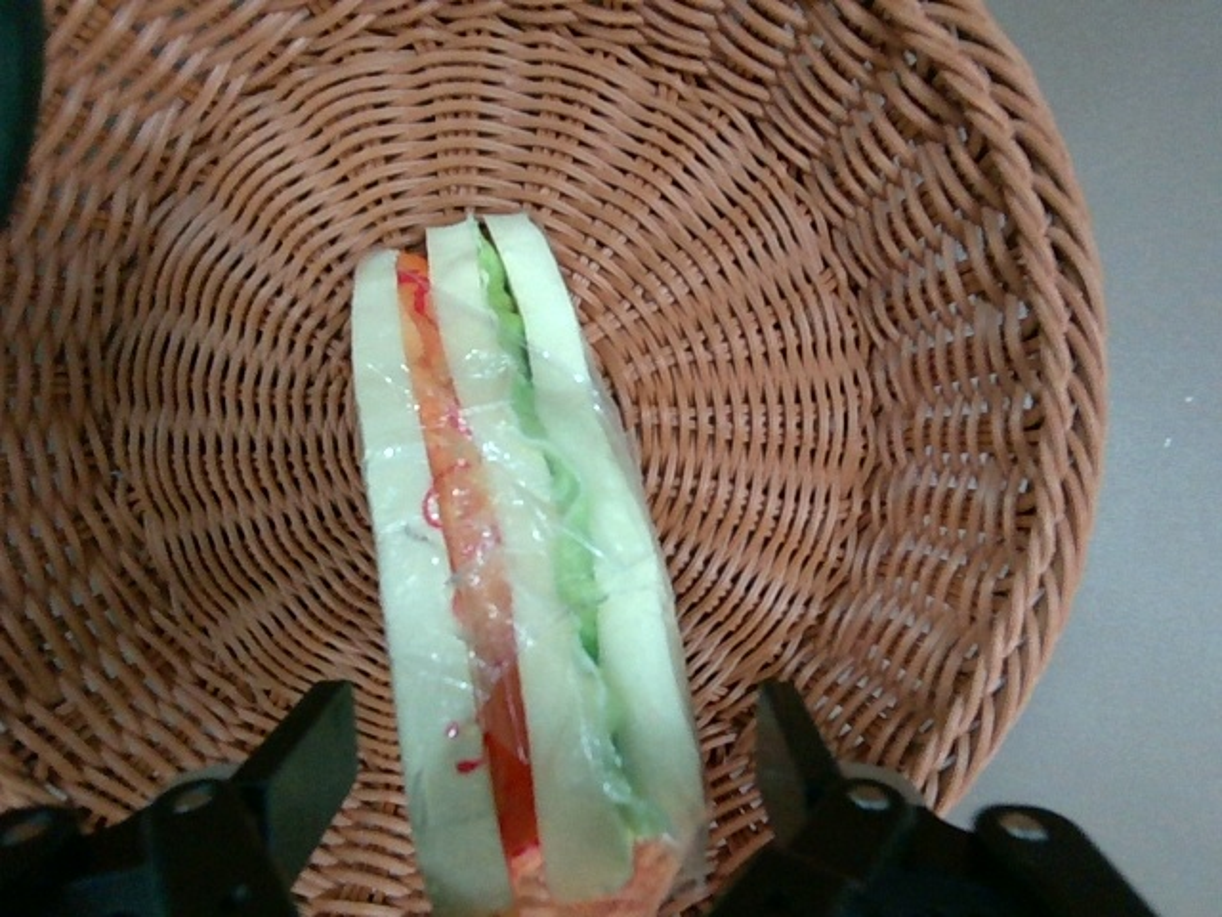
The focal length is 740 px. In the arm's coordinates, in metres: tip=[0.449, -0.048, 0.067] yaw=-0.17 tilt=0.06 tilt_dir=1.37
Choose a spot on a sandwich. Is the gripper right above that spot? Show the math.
Sandwich: at (512, 631)
Spot straight below the gripper: (561, 705)
Gap right in the picture: about -0.004 m
Gap up in the picture: about 0.031 m
Picture right, in the arm's axes = (cos(yaw), sin(yaw)) = (cos(-0.17), sin(-0.17)) = (0.986, -0.169)
Picture up, in the arm's axes = (-sin(yaw), cos(yaw)) = (0.169, 0.986)
Move = gap right * picture right + gap up * picture up = -0.004 * (0.986, -0.169) + 0.031 * (0.169, 0.986) = (0.001, 0.031) m
Target = tip + move = (0.449, -0.048) + (0.001, 0.031) = (0.450, -0.017) m
Length of the move = sqrt(0.001^2 + 0.031^2) = 0.031 m
Lined up (within 0.02 m)? 0.031 >= 0.02, so no
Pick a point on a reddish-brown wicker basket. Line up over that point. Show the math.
Reddish-brown wicker basket: at (860, 365)
Spot straight below the gripper: (561, 705)
Gap right in the picture: about 0.081 m
Gap up in the picture: about 0.075 m
Picture right, in the arm's axes = (cos(yaw), sin(yaw)) = (cos(-0.17), sin(-0.17)) = (0.986, -0.169)
Picture up, in the arm's axes = (-sin(yaw), cos(yaw)) = (0.169, 0.986)
Move = gap right * picture right + gap up * picture up = 0.081 * (0.986, -0.169) + 0.075 * (0.169, 0.986) = (0.093, 0.060) m
Target = tip + move = (0.449, -0.048) + (0.093, 0.060) = (0.542, 0.012) m
Length of the move = sqrt(0.093^2 + 0.060^2) = 0.111 m
Already lined up (within 0.02 m)? 0.111 >= 0.02, so no
